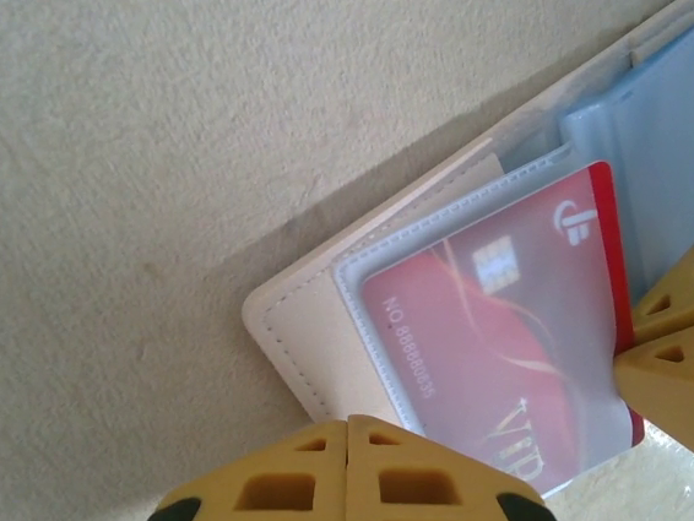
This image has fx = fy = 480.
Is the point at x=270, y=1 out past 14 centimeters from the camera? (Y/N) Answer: N
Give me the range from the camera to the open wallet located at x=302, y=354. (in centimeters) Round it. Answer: 9 centimeters
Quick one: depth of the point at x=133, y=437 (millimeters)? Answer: 85 millimeters
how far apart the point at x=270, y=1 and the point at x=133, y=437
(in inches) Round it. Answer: 3 inches
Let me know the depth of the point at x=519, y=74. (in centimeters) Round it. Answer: 10 centimeters
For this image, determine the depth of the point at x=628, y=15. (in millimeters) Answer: 108 millimeters
